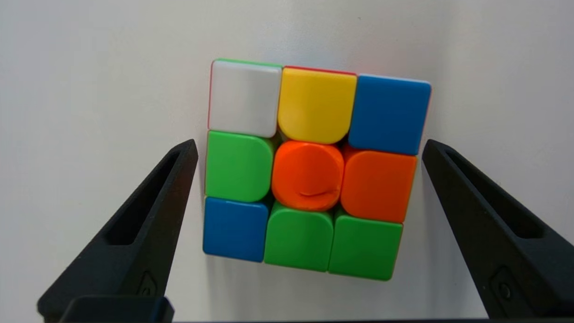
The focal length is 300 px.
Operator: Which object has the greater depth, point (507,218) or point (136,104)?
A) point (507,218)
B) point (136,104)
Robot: B) point (136,104)
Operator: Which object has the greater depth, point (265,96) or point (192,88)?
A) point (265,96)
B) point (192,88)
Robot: B) point (192,88)
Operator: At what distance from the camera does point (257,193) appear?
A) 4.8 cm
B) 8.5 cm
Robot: B) 8.5 cm
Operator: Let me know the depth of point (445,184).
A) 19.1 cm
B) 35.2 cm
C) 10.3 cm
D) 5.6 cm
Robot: C) 10.3 cm
